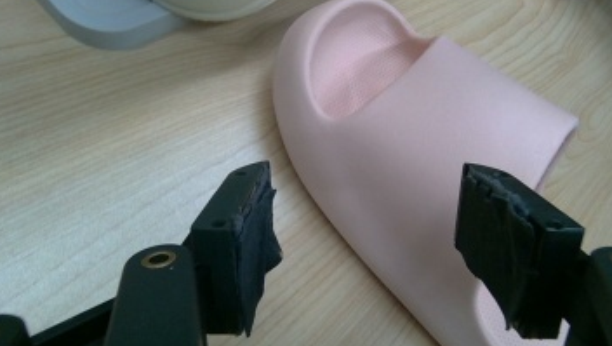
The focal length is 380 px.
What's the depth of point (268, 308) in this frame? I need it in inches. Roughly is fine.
I'd estimate 6 inches.
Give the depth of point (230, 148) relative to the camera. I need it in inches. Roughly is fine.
Looks like 7 inches.
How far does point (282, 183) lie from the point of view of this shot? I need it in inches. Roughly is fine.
Approximately 7 inches.
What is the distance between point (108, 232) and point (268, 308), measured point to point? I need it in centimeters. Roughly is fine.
approx 7 centimeters
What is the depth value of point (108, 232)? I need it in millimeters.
153 millimeters, roughly.
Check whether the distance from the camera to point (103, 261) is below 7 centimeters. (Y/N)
N
